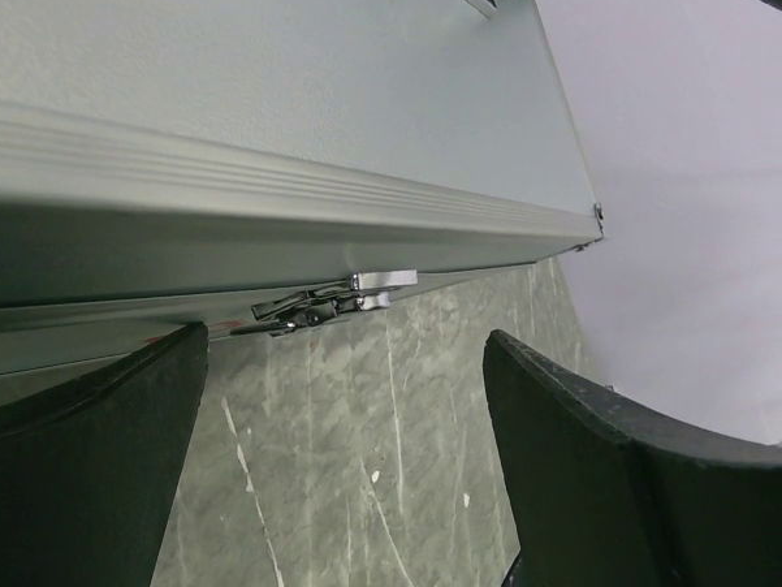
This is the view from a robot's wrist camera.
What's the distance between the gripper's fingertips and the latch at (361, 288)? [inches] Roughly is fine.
1
